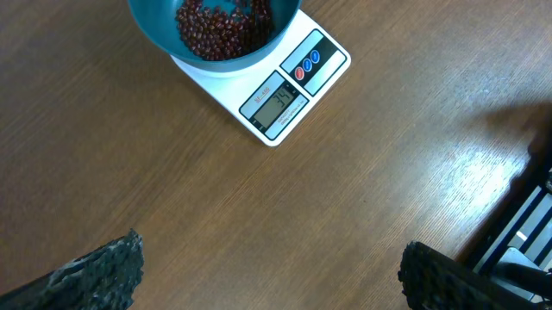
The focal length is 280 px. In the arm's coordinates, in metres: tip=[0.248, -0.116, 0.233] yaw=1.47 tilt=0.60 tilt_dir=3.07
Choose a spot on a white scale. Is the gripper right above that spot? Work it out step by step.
White scale: pixel (269, 94)
Where the gripper would land: (278, 213)
Gap right in the picture ≈ -0.012 m
Gap up in the picture ≈ 0.140 m
Picture right, in the arm's axes = (cos(yaw), sin(yaw)) = (cos(1.47), sin(1.47)) = (0.101, 0.995)
Picture up, in the arm's axes = (-sin(yaw), cos(yaw)) = (-0.995, 0.101)
Move = gap right × picture right + gap up × picture up = -0.012 × (0.101, 0.995) + 0.140 × (-0.995, 0.101) = (-0.141, 0.002) m
Target = tip + move = (0.248, -0.116) + (-0.141, 0.002) = (0.107, -0.114) m
Distance to move = √((-0.141)² + 0.002²) = 0.141 m
Lined up (within 0.02 m)? 0.141 ≥ 0.02, so no
